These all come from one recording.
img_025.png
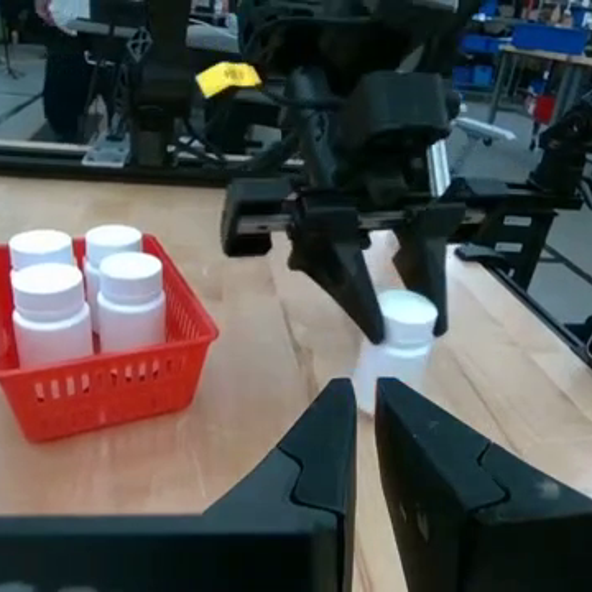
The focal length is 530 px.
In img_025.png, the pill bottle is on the right.
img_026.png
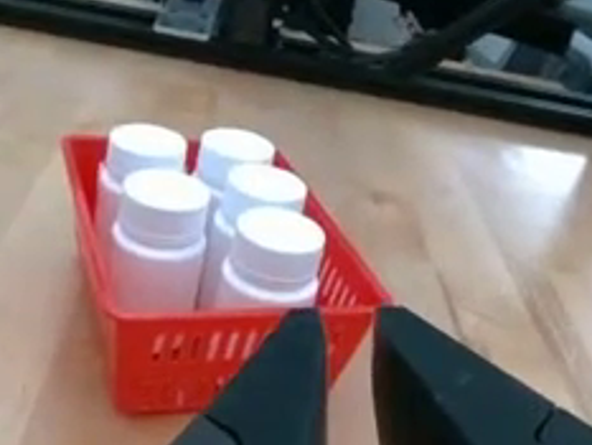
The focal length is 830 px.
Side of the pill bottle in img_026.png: left.
